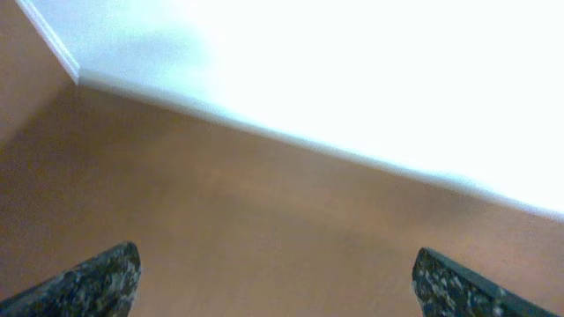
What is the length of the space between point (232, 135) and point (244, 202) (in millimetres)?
148

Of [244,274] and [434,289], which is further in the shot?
[244,274]

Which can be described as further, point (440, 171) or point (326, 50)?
point (440, 171)

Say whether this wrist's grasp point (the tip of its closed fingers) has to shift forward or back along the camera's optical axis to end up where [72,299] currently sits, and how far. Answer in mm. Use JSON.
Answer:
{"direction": "back", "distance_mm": 32}

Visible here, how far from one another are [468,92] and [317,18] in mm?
215

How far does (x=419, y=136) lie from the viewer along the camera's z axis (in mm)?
453

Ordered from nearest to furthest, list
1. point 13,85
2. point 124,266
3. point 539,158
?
point 124,266 → point 539,158 → point 13,85

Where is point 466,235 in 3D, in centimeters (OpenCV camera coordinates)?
(30.5, 12.6, 47.0)

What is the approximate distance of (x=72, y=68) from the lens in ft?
1.974

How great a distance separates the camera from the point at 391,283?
0.422m

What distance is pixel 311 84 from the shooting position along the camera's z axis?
1.438ft

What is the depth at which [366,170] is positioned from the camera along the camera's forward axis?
1.751 ft

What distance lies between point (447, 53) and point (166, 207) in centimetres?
45.8

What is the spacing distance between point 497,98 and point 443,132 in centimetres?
8.6

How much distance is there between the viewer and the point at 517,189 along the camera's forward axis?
480 mm

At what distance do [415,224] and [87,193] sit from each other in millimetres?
554

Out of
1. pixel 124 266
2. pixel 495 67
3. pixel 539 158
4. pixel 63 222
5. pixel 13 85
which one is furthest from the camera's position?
pixel 13 85

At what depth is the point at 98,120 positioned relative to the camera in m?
0.568

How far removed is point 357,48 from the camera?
1.204 ft

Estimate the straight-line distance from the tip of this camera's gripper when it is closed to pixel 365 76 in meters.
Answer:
0.356

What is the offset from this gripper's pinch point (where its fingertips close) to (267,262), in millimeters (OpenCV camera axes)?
(-22, 122, 335)

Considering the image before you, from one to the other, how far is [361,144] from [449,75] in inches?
7.46

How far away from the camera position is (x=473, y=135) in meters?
0.418

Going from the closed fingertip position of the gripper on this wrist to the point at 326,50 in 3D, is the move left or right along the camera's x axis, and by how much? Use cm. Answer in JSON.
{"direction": "right", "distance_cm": 6.0}

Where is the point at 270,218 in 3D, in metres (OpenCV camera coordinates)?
(-0.021, 0.097, 0.471)

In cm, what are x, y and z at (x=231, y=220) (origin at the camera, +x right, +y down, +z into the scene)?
(-8.4, 9.9, 46.6)
